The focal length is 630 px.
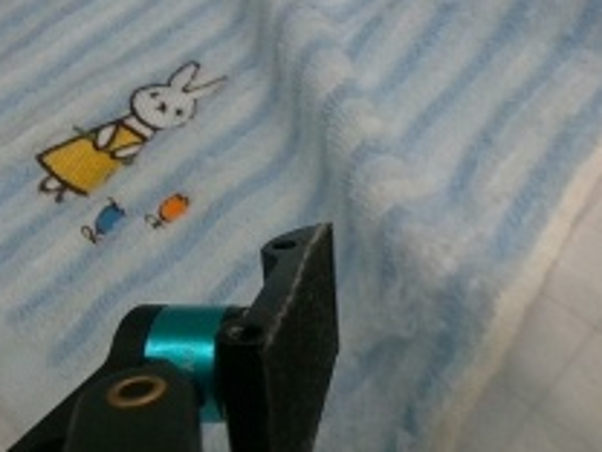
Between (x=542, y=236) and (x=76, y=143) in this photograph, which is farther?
(x=76, y=143)

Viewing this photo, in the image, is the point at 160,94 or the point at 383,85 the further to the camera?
the point at 160,94

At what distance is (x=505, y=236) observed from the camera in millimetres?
144

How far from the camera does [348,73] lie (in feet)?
0.598

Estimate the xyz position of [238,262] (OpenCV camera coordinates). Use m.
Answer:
(-0.014, 0.009, 0.156)

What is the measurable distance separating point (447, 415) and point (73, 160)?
0.127 m

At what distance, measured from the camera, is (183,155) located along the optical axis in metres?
0.185

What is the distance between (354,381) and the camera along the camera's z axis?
130 millimetres

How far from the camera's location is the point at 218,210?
0.553 feet

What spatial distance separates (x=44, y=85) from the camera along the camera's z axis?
0.711 feet

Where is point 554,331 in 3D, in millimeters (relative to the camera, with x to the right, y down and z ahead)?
(54, 23, 128)

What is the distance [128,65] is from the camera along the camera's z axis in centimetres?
21.7

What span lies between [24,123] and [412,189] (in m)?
0.123

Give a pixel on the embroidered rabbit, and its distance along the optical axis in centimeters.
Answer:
[125, 123], 19.7 centimeters

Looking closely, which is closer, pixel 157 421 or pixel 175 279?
pixel 157 421

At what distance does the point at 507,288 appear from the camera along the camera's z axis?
5.22 inches

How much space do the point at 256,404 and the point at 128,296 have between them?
90mm

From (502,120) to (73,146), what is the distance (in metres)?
0.122
